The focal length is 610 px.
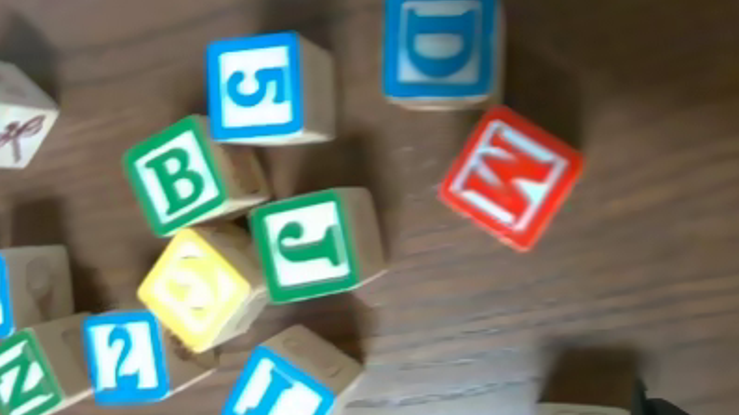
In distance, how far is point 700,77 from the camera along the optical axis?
0.576ft

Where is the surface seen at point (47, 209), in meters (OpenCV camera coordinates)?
(-0.129, 0.001, 0.245)

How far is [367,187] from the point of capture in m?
0.206

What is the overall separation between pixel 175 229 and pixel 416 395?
97mm

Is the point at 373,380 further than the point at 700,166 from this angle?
Yes

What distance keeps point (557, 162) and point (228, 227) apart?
11.3 centimetres

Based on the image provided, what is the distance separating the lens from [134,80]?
23.1 centimetres

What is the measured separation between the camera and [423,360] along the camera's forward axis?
202 millimetres

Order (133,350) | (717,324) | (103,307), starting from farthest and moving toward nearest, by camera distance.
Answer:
(103,307), (133,350), (717,324)

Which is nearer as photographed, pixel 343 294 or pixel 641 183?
pixel 641 183

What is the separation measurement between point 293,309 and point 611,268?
108mm

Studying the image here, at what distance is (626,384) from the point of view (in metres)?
0.183

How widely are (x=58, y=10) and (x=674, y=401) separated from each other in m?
0.260

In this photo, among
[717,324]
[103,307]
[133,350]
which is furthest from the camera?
[103,307]

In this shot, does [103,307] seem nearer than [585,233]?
No

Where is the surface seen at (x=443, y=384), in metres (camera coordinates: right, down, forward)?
(0.025, 0.060, 0.200)

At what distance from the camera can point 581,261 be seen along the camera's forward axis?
186mm

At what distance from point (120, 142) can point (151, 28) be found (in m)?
0.044

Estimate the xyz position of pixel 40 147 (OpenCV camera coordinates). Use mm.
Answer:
(-131, -23, 245)

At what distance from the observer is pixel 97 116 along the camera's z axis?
237mm

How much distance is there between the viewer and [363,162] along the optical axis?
206 mm

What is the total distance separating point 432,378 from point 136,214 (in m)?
0.127

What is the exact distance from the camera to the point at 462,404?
0.198 m
